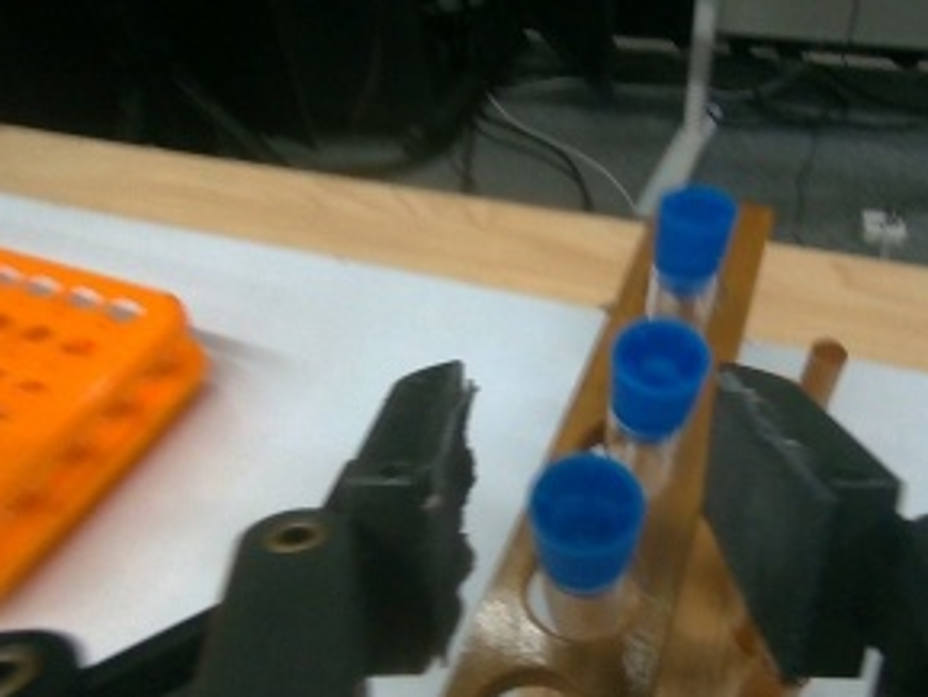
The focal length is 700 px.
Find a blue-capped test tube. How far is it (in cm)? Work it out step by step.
Pixel: (698, 210)
Edge pixels: (657, 247), (719, 260)
Apparent size = √((719 - 657)² + (260 - 247)²) = 63 px
Actual size ≈ 1.3 cm
Distance from the camera = focal length · actual size / apparent size = 700 · 1.3 / 63 = 14.4 cm
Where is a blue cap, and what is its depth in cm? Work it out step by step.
Pixel: (589, 493)
Edge pixels: (531, 523), (640, 523)
Apparent size = 640 - 531 = 109 px
Actual size ≈ 1.5 cm
Distance from the camera = focal length · actual size / apparent size = 700 · 1.5 / 109 = 9.6 cm
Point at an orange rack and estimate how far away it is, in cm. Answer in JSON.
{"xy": [20, 361], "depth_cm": 24.5}
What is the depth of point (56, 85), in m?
1.298
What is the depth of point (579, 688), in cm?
11.8
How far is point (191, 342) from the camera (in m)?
0.277
